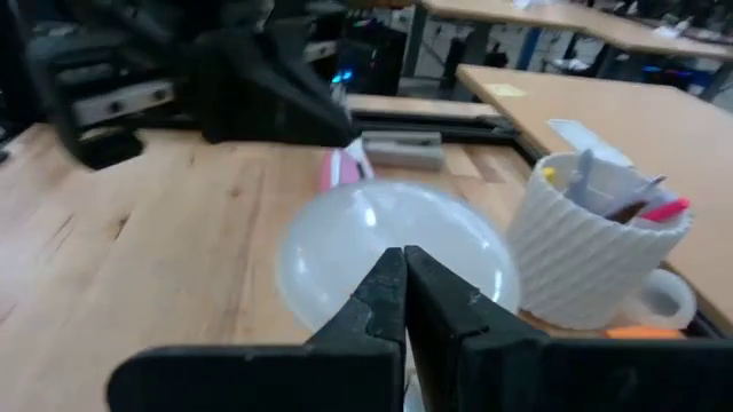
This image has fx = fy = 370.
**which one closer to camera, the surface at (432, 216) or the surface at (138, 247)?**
the surface at (432, 216)

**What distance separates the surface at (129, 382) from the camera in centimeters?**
3.5 centimetres

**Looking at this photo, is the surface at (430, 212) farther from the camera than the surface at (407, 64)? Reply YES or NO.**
NO

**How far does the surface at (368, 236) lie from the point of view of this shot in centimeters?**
13.9 centimetres

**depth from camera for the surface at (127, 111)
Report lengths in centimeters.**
16.4 centimetres

